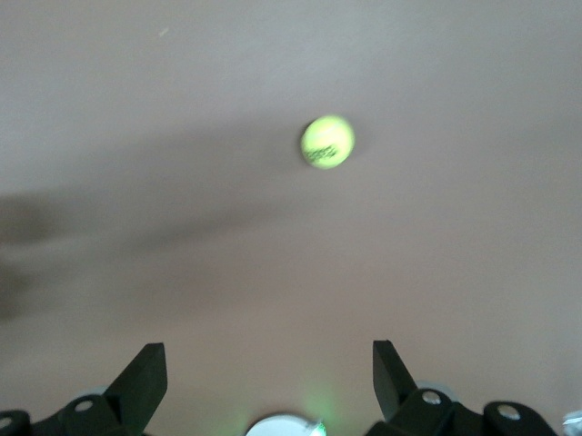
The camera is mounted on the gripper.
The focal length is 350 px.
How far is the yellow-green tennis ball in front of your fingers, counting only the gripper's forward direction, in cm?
32.3 cm
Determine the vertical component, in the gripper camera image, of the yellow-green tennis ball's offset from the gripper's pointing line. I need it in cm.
up: 13.1 cm
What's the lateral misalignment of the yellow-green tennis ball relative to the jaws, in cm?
right: 6.1 cm
